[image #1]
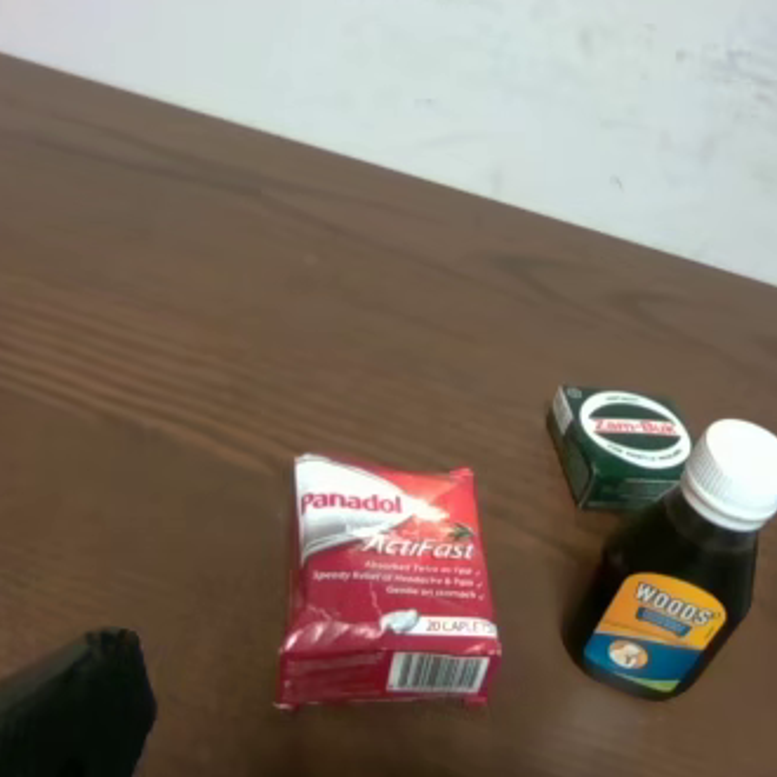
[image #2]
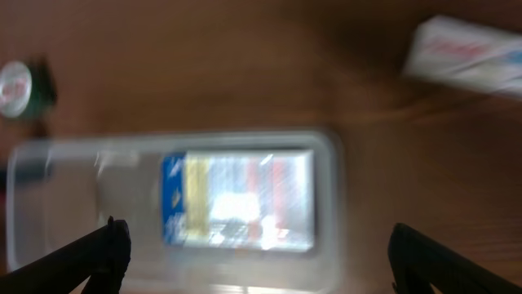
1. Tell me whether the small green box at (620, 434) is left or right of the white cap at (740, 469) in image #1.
left
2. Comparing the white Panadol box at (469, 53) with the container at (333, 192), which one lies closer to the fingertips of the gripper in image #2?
container
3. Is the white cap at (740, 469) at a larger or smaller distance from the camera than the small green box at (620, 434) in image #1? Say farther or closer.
closer
